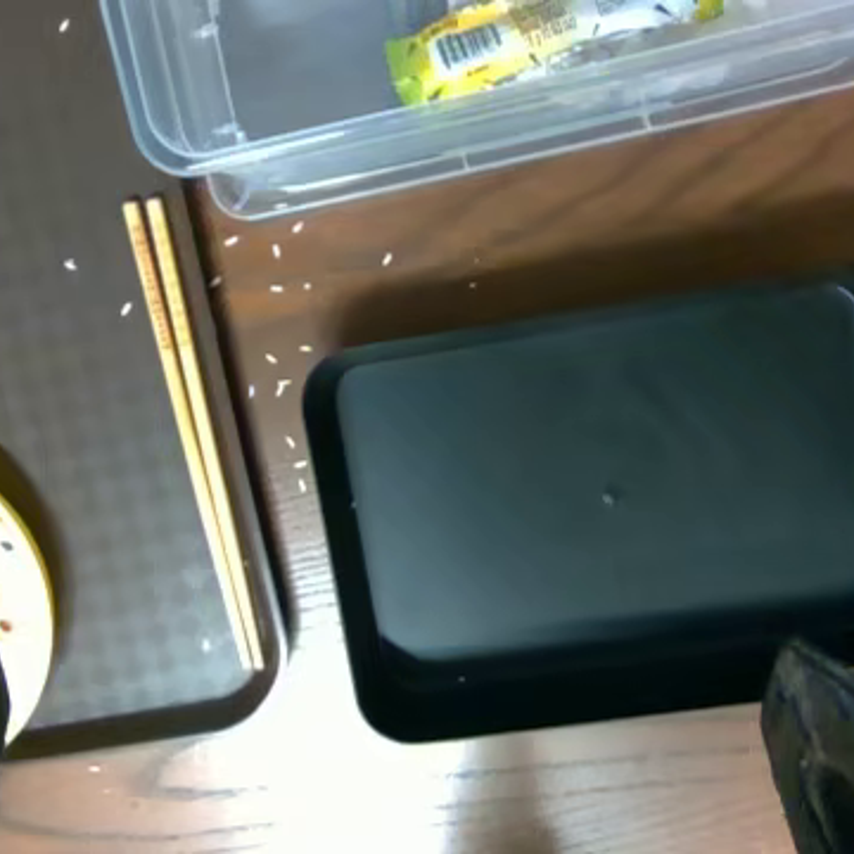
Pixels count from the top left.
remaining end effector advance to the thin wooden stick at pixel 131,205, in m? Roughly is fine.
About 0.31 meters, forward only.

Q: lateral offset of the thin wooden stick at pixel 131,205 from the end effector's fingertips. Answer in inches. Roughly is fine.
About 5 inches left, I think.

